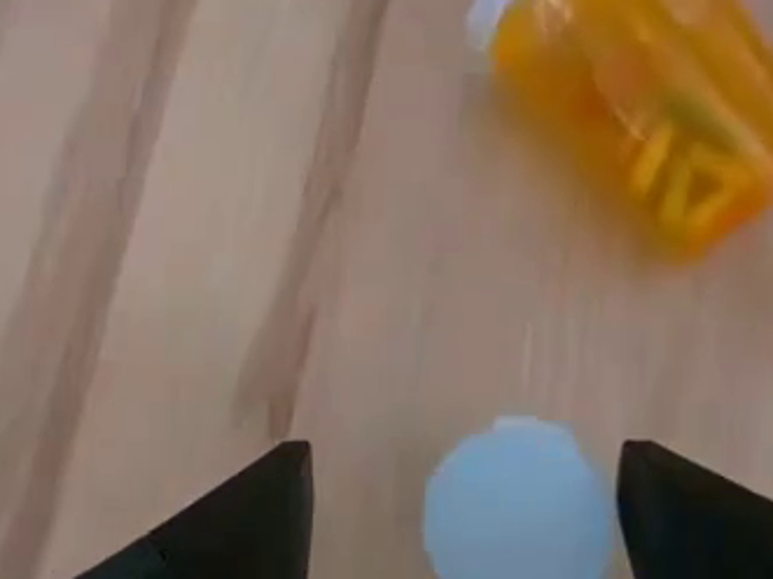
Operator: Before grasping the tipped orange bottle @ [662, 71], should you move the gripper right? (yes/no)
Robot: yes
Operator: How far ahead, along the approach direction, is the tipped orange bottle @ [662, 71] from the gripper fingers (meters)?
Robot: About 0.054 m.
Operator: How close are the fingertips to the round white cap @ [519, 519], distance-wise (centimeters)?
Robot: Close to 1.2 cm.
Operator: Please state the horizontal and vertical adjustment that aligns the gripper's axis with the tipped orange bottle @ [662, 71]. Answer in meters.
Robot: Shift 0.041 m to the right and 0.054 m up.
